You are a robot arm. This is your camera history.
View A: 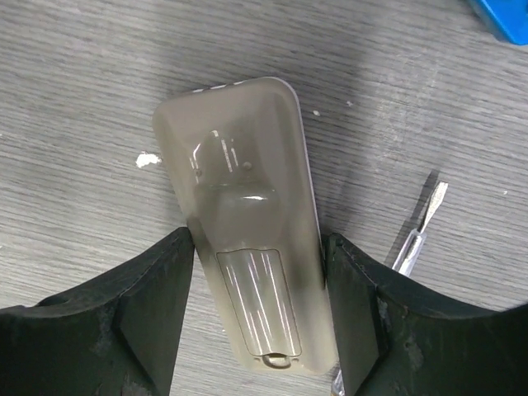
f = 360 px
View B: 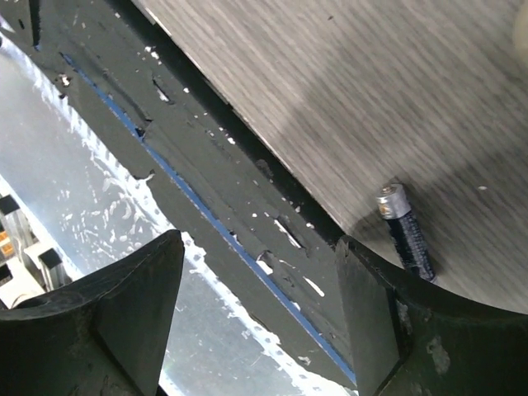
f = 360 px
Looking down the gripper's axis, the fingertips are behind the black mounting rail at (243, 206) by 1.4 inches.
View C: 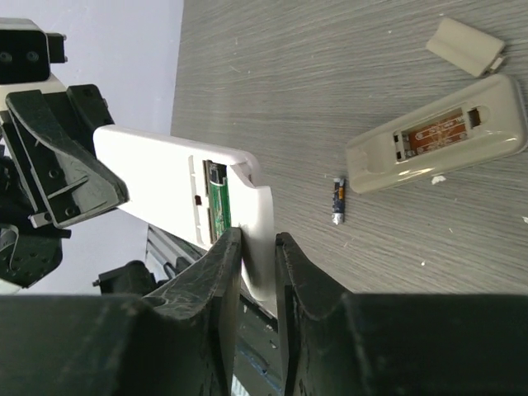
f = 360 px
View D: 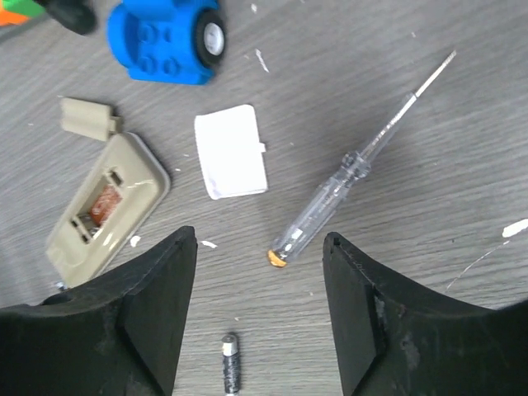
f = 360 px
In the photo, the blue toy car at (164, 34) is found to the left of the gripper.
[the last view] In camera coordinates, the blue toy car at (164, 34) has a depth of 7.3 inches.
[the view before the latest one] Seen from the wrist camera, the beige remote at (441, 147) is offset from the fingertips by 4.7 inches right.
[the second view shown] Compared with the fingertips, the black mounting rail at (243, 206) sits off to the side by 0.3 inches left.
